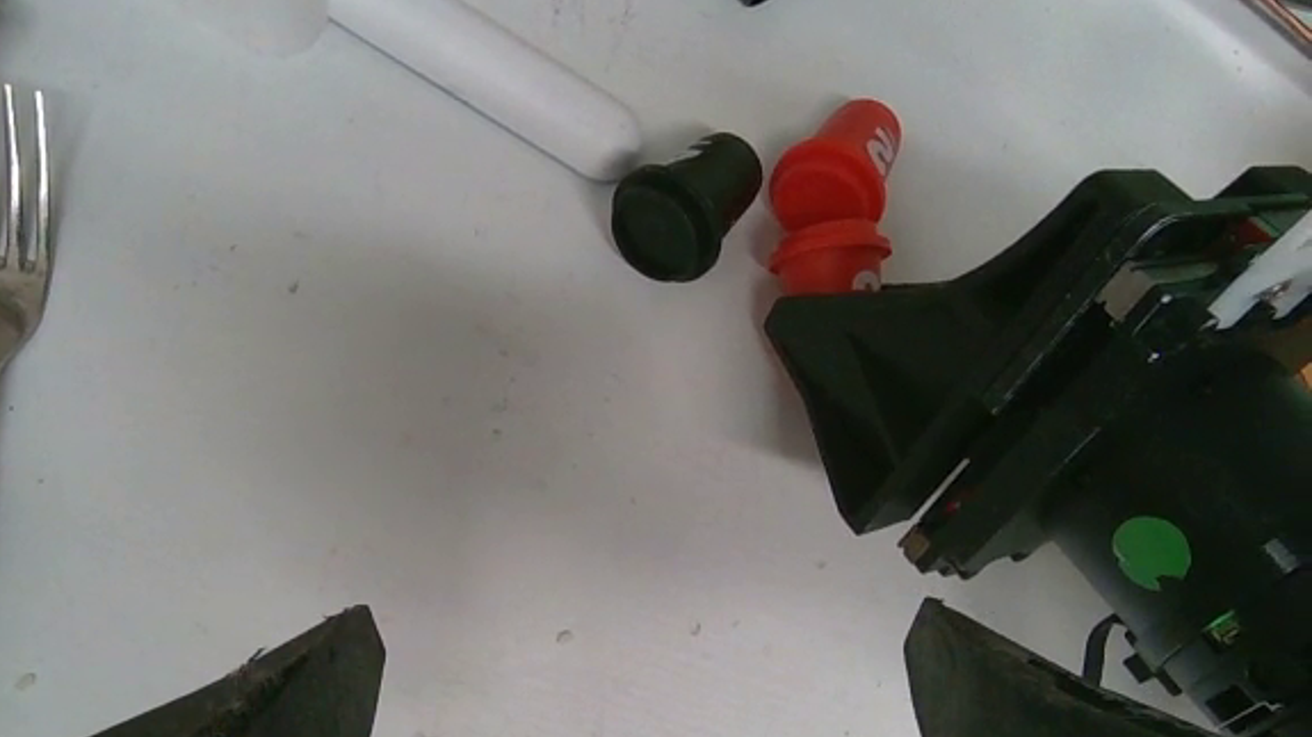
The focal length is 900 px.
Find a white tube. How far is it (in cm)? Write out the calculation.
Pixel: (395, 10)
Endpoints: (463, 102), (507, 30)
Apparent span = √((507 − 463)² + (102 − 30)²) = 84 px
True span ≈ 2.5 cm
Depth = focal length × true span ÷ apparent span = 900 × 2.5 ÷ 84 = 26.8 cm
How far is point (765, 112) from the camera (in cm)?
30.1
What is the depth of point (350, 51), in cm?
26.9
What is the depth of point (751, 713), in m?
0.260
